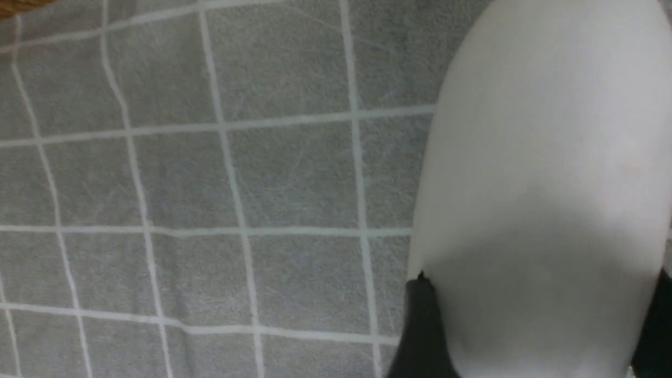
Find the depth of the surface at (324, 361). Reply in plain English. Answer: Estimated at 7.3 inches.
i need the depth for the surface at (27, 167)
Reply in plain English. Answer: Around 8.8 inches.
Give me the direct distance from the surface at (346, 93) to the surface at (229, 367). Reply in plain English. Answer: It comes to 4.8 inches.
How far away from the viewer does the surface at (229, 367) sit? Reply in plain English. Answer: Looks like 8.0 inches.
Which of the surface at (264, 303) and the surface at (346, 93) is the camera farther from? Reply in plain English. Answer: It's the surface at (264, 303).
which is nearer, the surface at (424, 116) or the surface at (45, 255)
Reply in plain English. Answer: Going with the surface at (424, 116).
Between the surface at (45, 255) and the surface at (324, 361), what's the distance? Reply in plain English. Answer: Just about 5.6 inches.
